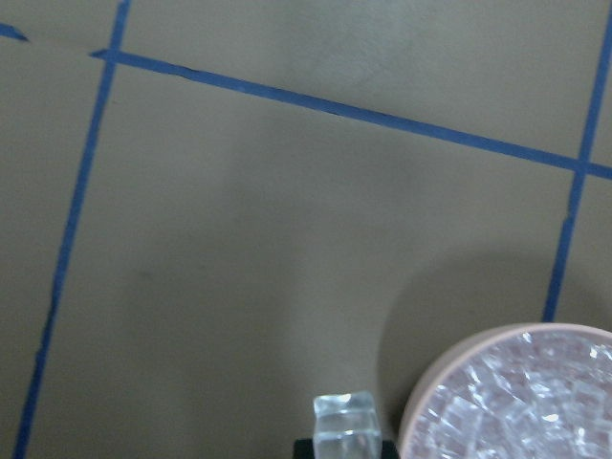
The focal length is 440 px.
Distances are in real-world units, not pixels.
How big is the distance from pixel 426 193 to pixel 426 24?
0.466ft

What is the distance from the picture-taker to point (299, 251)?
0.371m

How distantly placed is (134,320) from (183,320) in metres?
0.041

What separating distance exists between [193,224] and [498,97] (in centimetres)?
27.7

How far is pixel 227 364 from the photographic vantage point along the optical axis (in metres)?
0.371

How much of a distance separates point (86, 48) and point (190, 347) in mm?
267

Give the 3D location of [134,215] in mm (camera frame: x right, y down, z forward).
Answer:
(-145, -10, 371)

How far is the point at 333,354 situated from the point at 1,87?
1.180ft

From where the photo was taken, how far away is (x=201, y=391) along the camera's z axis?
0.371 metres

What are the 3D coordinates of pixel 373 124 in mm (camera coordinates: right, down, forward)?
(55, -87, 371)

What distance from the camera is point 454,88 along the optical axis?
0.370 metres

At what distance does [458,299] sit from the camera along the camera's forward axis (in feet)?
1.213

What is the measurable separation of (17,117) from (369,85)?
0.298 metres

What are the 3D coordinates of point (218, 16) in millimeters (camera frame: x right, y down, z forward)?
(-75, -178, 372)

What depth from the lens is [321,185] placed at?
0.371 m

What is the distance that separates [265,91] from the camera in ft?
1.218

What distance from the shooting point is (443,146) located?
37.0cm

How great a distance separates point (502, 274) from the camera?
1.213ft
